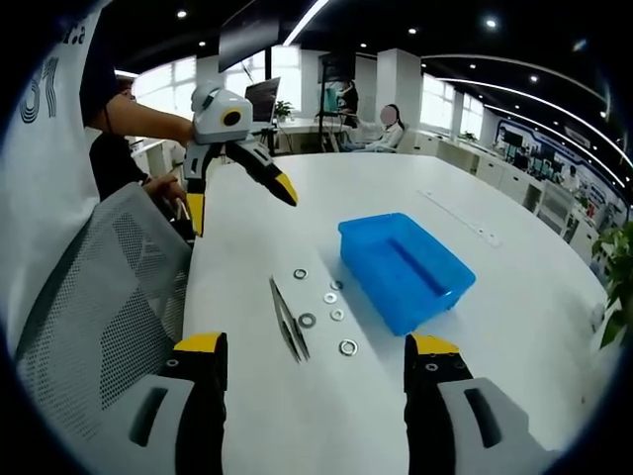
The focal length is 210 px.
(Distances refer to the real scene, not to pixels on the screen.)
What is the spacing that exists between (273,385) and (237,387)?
3.5cm

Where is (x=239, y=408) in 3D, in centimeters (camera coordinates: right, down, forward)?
(-7.2, 15.1, 13.5)

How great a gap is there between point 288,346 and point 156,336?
171 mm

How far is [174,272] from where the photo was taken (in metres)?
0.274

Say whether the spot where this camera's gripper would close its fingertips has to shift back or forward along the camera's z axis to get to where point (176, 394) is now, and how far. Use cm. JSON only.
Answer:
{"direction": "back", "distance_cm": 8.3}

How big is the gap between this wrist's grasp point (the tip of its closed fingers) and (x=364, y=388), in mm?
92

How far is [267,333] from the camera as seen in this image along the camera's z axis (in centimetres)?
20.6

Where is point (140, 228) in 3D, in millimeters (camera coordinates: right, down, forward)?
(-263, -20, 224)

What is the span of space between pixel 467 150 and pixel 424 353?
332.0 cm

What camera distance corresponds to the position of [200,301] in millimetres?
233

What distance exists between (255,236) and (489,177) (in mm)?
2678

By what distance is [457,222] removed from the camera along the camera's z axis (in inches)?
16.71

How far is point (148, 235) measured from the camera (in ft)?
0.781

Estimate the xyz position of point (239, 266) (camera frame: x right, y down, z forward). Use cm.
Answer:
(-11.6, 3.6, 28.9)

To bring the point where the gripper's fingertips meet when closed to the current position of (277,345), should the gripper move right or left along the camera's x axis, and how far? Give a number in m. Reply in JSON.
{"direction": "left", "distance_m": 0.048}

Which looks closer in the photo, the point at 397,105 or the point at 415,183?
the point at 415,183

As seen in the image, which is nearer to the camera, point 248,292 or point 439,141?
point 248,292

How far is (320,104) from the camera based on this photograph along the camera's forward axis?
1736 mm

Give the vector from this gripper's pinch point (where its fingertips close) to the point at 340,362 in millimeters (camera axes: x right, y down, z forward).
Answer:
(17, 58, 57)

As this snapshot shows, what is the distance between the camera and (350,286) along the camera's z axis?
10.48 inches

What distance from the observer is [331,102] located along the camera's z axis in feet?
5.570

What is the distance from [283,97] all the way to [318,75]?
2.132m

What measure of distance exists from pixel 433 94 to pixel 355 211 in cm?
535.6

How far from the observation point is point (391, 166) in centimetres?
75.6

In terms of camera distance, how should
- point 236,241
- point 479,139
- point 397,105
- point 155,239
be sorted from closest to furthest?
point 155,239 → point 236,241 → point 397,105 → point 479,139

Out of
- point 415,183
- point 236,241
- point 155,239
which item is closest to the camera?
point 155,239

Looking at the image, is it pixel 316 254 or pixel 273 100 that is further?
pixel 273 100
